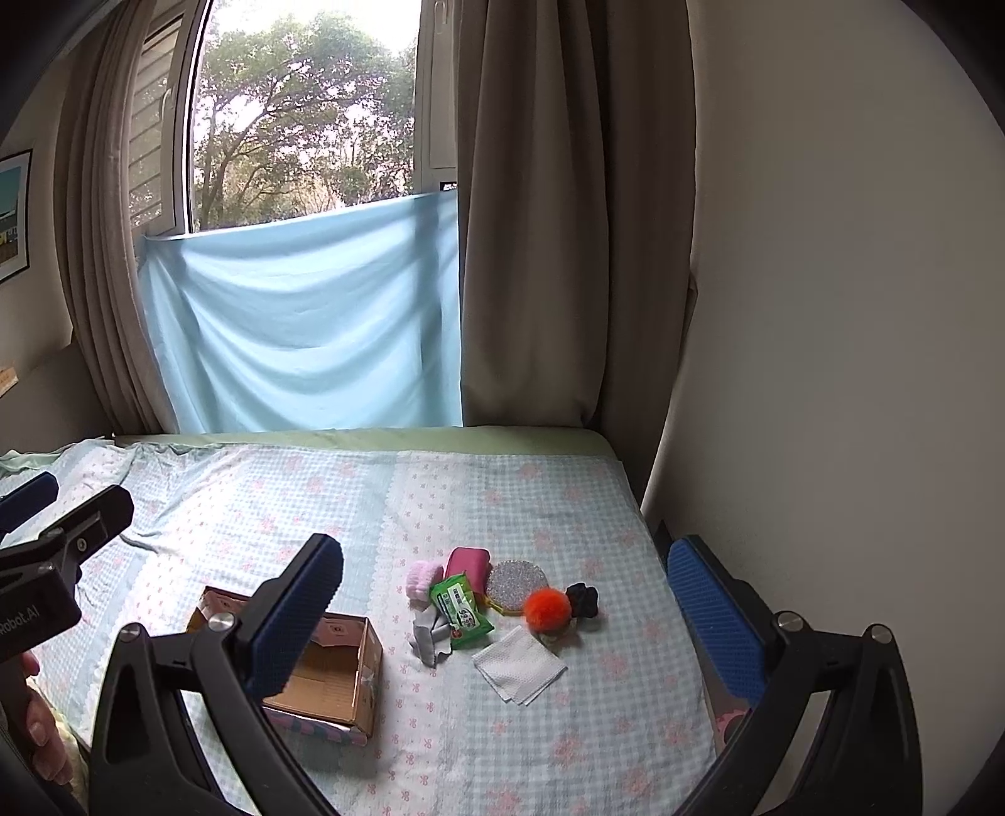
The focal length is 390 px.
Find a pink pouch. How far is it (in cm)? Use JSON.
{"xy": [468, 563], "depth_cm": 64.7}
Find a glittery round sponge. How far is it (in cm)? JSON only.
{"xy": [510, 584], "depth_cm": 63.6}
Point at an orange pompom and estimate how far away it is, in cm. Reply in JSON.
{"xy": [547, 607], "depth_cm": 55.1}
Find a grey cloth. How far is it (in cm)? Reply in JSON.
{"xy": [428, 641], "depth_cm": 53.4}
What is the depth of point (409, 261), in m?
1.028
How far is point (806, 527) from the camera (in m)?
0.461
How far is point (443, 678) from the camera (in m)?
0.501
